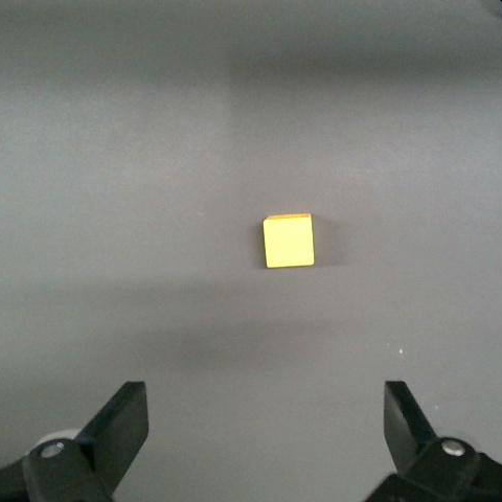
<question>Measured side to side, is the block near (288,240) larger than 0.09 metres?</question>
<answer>Nope</answer>
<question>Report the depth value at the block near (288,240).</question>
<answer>Somewhere near 0.416 metres.</answer>
